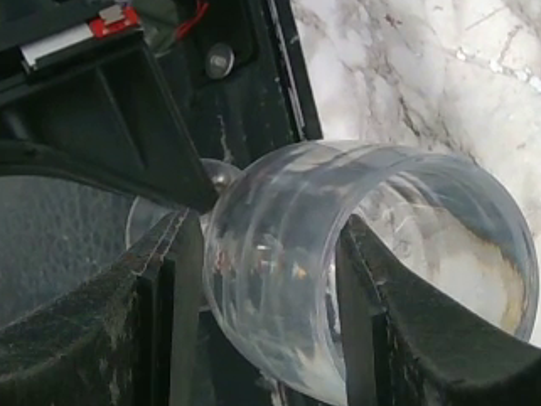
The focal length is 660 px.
1. Can you tell how far the point at (x=376, y=278) is from the camera? Report lengths in cm.
10.2
2. How far does the point at (x=204, y=19) lie from the point of view of this shot? Report lengths in cm.
55.1
3. Can you estimate how far the point at (x=508, y=22) is from the point at (x=160, y=398)? Report lengths in cm.
36.0
4. Quick one: the point at (x=508, y=22) nearer the lens than the point at (x=41, y=213)? (yes/no)
Yes.
5. Camera distance of the point at (x=144, y=181)? Report lengths in cm.
28.8
6. The point at (x=211, y=69) closer than the point at (x=160, y=398)? (yes/no)
No.
